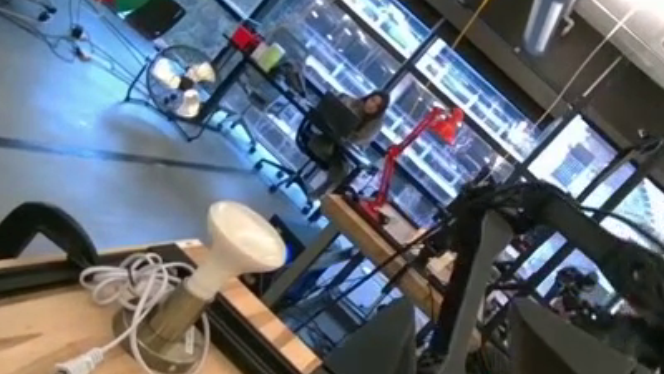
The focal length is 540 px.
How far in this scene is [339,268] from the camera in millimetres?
3035

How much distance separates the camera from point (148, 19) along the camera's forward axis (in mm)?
4944

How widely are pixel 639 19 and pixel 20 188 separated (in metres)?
3.858

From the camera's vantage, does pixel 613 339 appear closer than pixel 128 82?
Yes

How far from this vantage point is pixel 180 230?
10.126ft

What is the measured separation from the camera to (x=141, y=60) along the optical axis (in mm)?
4806

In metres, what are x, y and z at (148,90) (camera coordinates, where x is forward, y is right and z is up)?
(4.521, -1.404, 0.741)

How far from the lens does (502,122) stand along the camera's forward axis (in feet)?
13.848

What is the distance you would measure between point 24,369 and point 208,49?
4653mm

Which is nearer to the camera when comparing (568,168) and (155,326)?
(155,326)

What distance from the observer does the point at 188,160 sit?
4.121m

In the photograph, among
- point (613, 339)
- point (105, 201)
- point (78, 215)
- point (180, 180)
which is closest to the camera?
point (613, 339)

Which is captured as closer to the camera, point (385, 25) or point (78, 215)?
point (78, 215)

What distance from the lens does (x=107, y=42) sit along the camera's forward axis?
472.9cm

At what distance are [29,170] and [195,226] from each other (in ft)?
3.037

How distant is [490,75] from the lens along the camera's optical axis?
14.018 ft

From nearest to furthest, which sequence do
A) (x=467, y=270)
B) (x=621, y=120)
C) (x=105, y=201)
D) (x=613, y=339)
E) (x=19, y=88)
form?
(x=613, y=339)
(x=467, y=270)
(x=105, y=201)
(x=19, y=88)
(x=621, y=120)

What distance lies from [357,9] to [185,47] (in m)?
1.519

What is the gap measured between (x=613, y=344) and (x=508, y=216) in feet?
0.879

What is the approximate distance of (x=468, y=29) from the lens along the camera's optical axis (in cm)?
434.0

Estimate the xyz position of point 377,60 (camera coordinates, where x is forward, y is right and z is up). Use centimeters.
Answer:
(450.9, 39.1, 103.4)

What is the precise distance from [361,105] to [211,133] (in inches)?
58.49

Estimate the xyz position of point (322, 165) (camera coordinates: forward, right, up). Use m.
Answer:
(4.351, -0.056, 0.165)
